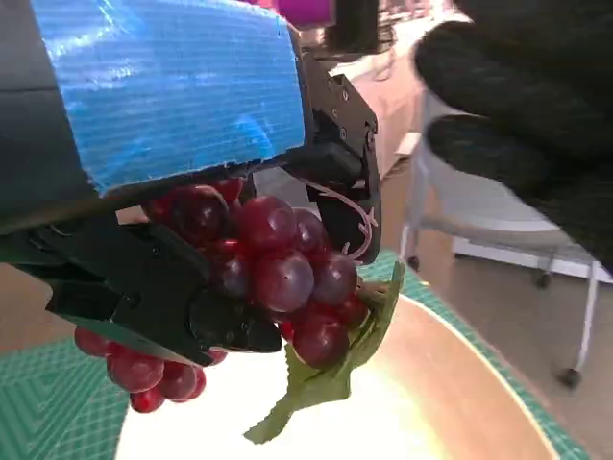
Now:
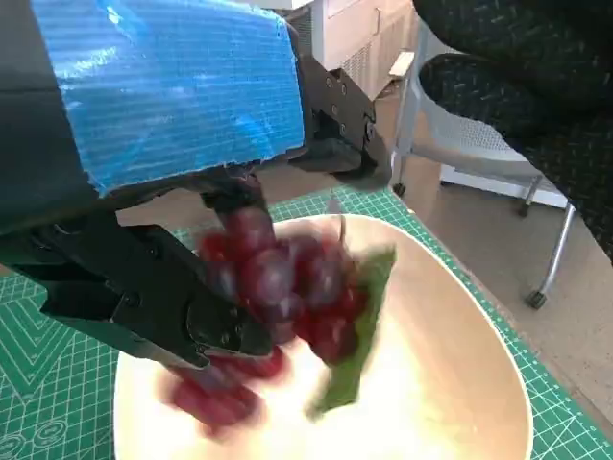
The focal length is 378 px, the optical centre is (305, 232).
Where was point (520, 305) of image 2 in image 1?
[552, 385]
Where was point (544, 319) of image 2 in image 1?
[583, 399]
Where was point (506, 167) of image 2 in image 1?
[521, 237]
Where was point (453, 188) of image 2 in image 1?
[467, 260]
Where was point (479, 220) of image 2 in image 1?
[498, 292]
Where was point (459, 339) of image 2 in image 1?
[487, 420]
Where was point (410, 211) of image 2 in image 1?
[425, 284]
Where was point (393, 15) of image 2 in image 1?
[398, 101]
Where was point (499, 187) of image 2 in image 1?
[515, 258]
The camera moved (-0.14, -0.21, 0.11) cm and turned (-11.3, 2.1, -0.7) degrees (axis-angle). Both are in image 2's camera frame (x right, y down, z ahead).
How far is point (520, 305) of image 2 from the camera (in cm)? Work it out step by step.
Same point in image 1: (552, 385)
Lens distortion: small
Corrected for the turn = (552, 385) rotated by (11.3, -2.1, 0.7) degrees = (518, 304)
Disparity in x = 518 - 520 = -2 px, too small to triangulate
Depth by eye: about 124.3 cm
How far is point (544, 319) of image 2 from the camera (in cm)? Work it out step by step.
Same point in image 1: (583, 399)
Lens distortion: small
Corrected for the turn = (583, 399) rotated by (11.3, -2.1, 0.7) degrees = (544, 316)
Disparity in y = 316 - 319 = -3 px, too small to triangulate
Depth by eye: about 119.8 cm
